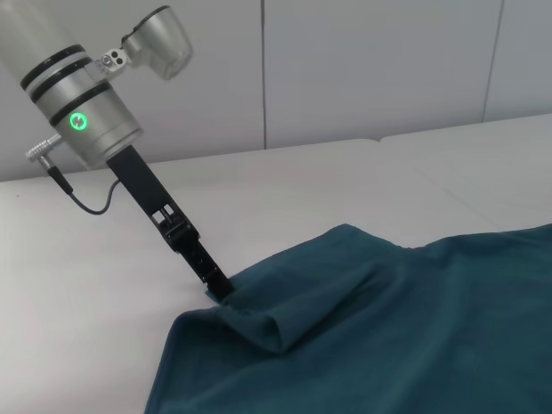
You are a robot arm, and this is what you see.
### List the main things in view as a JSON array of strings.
["robot arm", "black gripper", "teal cloth", "white table", "pale wall panels"]

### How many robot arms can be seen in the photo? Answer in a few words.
One robot arm

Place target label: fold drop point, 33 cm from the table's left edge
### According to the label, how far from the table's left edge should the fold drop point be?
The label puts the fold drop point 33 cm from the table's left edge.

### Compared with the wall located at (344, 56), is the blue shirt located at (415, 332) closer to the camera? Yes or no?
Yes.

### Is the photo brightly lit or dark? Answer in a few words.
Fairly brightly lit

